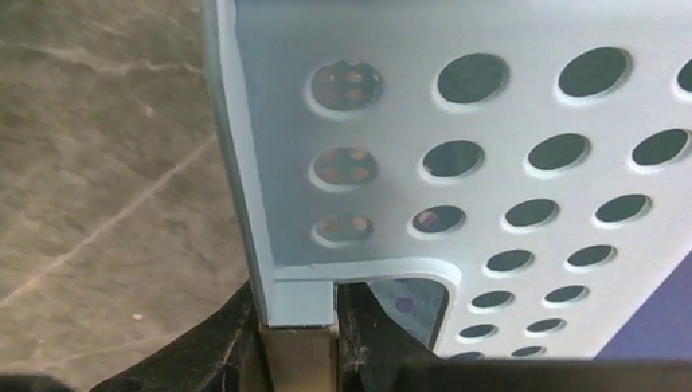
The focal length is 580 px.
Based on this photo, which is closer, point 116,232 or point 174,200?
point 116,232

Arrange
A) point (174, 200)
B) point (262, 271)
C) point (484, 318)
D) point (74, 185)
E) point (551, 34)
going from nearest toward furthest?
point (551, 34) → point (262, 271) → point (484, 318) → point (74, 185) → point (174, 200)

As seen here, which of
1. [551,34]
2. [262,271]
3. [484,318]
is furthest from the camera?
[484,318]

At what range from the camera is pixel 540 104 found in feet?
0.276

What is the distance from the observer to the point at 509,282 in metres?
0.121

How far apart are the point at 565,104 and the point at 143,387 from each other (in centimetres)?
6.9

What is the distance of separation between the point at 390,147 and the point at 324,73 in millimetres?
18

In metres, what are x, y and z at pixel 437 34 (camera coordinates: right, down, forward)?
(0.011, -0.020, 0.074)

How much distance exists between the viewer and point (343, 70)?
77mm

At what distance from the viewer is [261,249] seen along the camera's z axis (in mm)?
98

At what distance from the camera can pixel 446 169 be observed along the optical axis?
0.309 feet

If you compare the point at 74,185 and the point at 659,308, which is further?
the point at 659,308

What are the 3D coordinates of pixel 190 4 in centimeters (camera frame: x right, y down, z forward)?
(-8.7, -10.7, 32.5)

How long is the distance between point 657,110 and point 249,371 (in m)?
0.074

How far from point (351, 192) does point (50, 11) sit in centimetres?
24.0

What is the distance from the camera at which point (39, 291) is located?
10.50 inches

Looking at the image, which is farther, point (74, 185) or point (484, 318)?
point (74, 185)

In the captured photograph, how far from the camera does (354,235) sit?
0.341ft

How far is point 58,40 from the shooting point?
27.3cm

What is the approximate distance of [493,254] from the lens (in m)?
0.112

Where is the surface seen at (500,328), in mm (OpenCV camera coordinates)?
(36, 31, 136)

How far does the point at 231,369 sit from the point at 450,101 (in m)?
0.049

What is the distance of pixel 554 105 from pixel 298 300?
0.056 m
